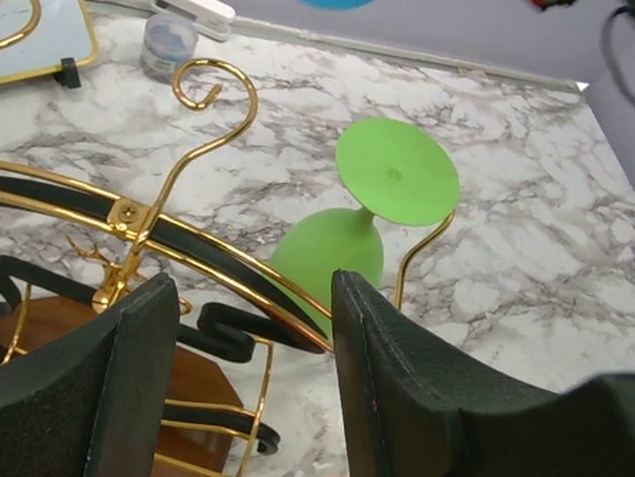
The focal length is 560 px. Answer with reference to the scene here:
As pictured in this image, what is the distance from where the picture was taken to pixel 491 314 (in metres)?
0.663

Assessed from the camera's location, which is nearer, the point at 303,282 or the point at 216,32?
the point at 303,282

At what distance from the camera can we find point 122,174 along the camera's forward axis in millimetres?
551

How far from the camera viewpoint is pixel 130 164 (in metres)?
0.560

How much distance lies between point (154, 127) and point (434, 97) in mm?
422

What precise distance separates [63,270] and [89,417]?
1.474 ft

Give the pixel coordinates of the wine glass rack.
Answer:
[122,210]

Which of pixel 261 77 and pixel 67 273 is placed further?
pixel 261 77

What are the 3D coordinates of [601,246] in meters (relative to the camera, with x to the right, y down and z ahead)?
(0.396, 0.010, 0.805)

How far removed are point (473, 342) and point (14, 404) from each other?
0.613 metres

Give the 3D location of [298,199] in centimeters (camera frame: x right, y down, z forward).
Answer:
(-2.1, -4.4, 62.8)

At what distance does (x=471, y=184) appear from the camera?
75.7 cm

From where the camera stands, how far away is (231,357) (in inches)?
11.53

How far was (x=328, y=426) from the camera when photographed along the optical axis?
0.519 metres

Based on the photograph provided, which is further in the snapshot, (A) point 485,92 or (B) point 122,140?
(A) point 485,92

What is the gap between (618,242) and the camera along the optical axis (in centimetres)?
82.6

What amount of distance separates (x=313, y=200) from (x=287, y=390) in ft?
0.714

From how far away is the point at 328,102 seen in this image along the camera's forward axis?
72.4cm
